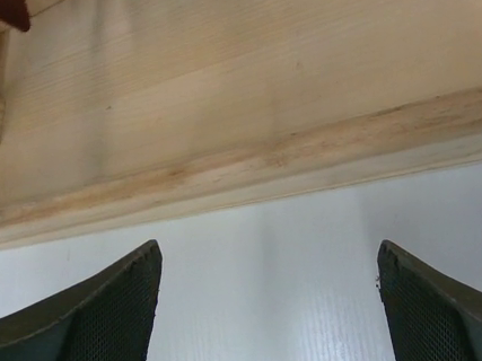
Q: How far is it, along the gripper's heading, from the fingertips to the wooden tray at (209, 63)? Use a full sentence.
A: Depth-wise, along the approach, the wooden tray at (209, 63) lies in front of the fingers by 7.0 in.
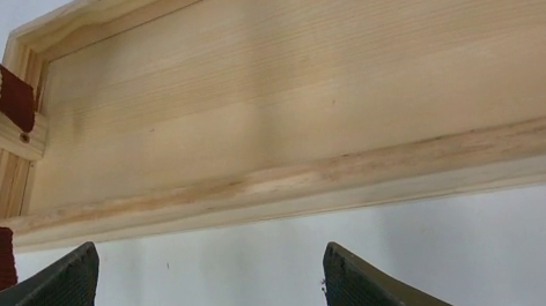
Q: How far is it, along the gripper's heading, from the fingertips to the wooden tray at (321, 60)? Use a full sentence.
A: Depth-wise, along the approach, the wooden tray at (321, 60) lies in front of the fingers by 8.3 in.
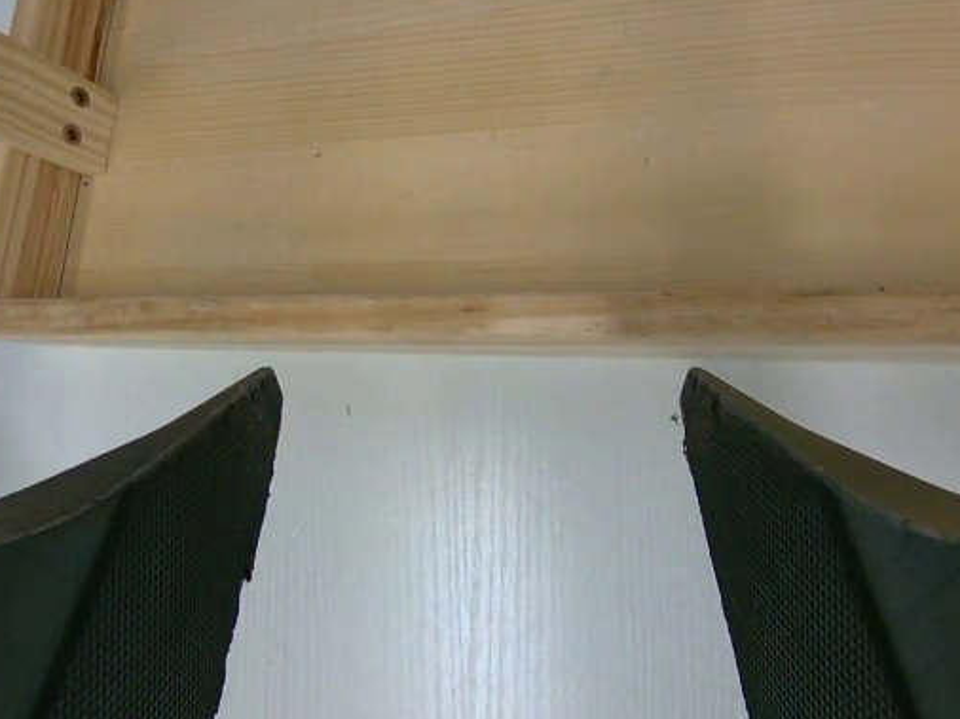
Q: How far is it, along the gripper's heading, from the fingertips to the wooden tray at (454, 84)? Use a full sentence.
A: Depth-wise, along the approach, the wooden tray at (454, 84) lies in front of the fingers by 8.3 in.
